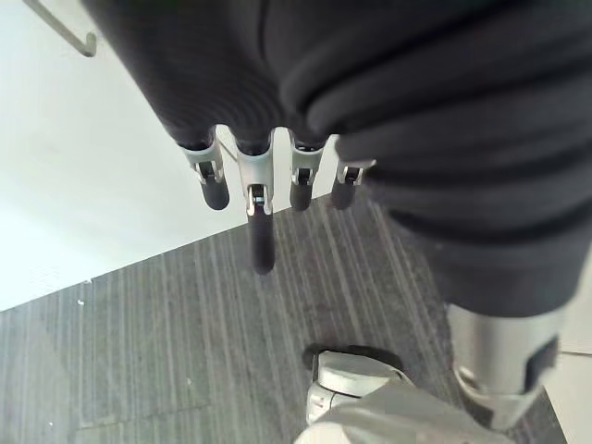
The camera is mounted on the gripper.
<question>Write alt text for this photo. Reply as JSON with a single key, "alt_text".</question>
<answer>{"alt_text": "View from a robot's wrist camera of a black and silver robotic hand above a grey streaked floor, beside a white surface."}</answer>
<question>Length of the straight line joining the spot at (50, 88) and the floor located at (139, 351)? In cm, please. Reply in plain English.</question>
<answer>Straight-line distance, the spot at (50, 88) to the floor located at (139, 351): 61.7 centimeters.</answer>
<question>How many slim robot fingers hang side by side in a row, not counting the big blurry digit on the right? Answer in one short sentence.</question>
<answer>There are four slim fingers in the row.</answer>
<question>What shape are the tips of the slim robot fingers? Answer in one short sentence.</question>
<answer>The fingertips are rounded at the ends.</answer>
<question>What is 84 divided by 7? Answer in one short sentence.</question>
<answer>84 divided by 7 is 12.</answer>
